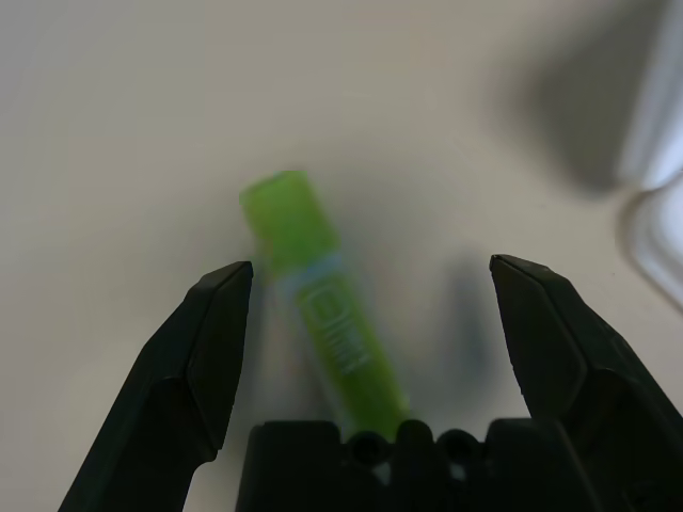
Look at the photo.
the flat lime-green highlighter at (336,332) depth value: 130 millimetres
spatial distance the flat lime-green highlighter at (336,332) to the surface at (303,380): 21 millimetres
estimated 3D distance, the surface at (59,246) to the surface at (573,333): 163 millimetres
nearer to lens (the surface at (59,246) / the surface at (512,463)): The surface at (512,463)
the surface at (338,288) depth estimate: 134 millimetres
